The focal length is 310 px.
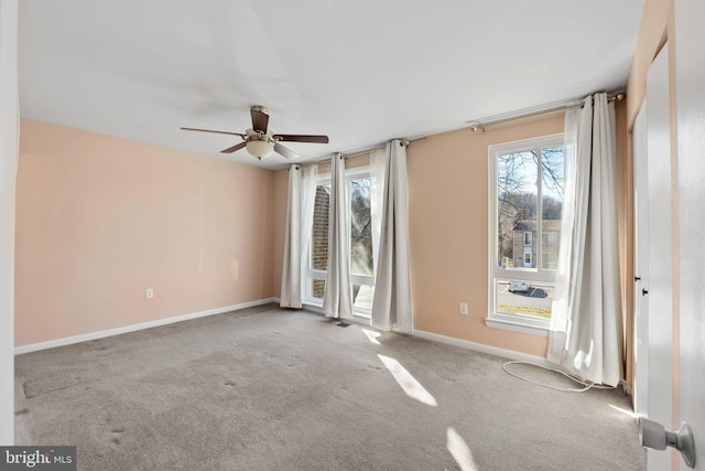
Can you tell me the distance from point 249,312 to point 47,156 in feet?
10.2

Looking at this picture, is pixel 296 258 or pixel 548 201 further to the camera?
pixel 296 258

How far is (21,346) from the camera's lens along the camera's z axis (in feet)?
10.5

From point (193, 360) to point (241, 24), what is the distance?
9.67ft

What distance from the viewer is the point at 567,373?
2.80 meters

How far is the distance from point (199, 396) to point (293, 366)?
83cm

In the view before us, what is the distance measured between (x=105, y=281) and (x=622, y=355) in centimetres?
539

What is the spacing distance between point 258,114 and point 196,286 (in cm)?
312

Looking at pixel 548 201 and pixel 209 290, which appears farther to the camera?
pixel 209 290

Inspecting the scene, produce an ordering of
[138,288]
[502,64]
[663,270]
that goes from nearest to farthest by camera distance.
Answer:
1. [663,270]
2. [502,64]
3. [138,288]

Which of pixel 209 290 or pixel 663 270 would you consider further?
pixel 209 290

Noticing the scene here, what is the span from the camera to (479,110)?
3.04 m

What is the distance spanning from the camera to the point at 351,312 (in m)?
4.51

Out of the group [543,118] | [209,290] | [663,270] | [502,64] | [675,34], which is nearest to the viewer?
[675,34]

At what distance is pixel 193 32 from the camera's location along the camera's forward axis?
6.29ft

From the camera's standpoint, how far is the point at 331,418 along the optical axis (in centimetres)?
213

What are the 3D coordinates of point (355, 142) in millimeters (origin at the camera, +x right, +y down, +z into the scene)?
(37, -1228, 4113)

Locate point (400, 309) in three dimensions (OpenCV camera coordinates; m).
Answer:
(0.60, 0.92, 3.87)

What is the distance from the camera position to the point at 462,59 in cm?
218

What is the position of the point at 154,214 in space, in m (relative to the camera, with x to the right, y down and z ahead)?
(-2.68, -0.28, 4.21)

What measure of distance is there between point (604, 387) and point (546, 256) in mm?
1170

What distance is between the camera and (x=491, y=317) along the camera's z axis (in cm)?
333

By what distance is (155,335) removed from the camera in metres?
3.82
